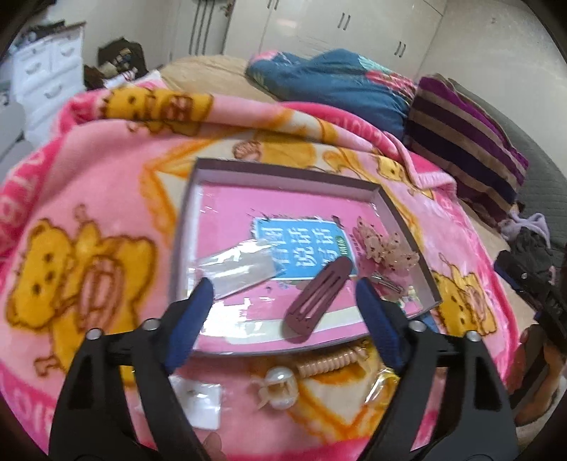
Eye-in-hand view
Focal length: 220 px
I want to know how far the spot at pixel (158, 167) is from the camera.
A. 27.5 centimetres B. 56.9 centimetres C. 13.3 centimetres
A. 27.5 centimetres
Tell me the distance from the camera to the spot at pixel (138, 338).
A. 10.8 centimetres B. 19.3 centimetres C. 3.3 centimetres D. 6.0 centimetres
D. 6.0 centimetres
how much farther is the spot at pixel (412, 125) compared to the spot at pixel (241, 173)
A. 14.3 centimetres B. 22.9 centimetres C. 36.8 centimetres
B. 22.9 centimetres
